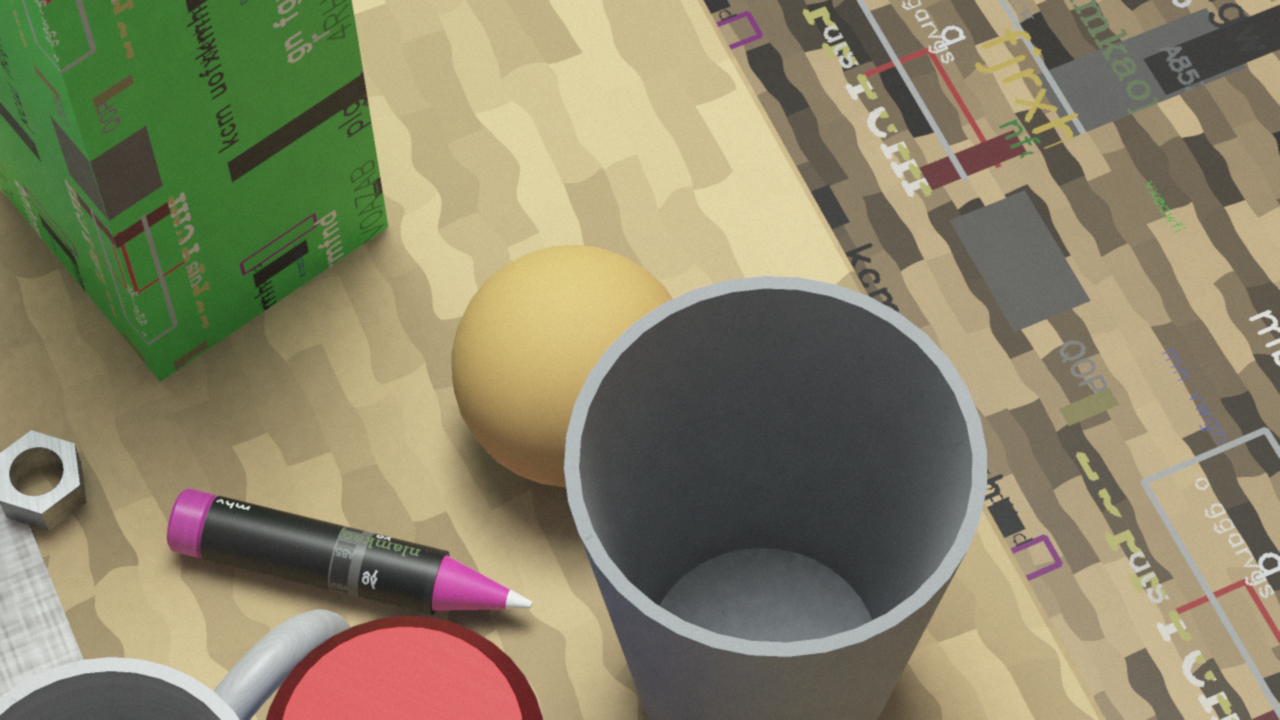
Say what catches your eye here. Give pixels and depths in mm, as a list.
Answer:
- cup [773,497]: 712 mm
- marker [330,556]: 719 mm

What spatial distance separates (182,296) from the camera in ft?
2.41

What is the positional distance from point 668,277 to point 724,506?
0.260ft

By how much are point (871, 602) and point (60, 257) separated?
21.9cm

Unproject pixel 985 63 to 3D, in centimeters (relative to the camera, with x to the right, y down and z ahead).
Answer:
(18.9, -16.3, 170.2)

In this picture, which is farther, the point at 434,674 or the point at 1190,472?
the point at 1190,472

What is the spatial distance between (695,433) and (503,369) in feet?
0.16

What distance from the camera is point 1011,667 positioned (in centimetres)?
72.0

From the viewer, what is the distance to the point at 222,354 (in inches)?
29.95

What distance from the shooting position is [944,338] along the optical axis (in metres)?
1.62

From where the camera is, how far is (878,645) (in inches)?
24.38

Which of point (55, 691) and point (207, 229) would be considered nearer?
point (55, 691)

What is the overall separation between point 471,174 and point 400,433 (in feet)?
0.24

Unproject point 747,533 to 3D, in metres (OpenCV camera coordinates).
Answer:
(0.025, 0.041, 0.725)

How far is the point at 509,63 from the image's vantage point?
800 millimetres

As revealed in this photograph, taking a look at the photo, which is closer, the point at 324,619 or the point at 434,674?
the point at 434,674

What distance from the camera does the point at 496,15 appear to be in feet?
2.65

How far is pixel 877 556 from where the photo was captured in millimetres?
705
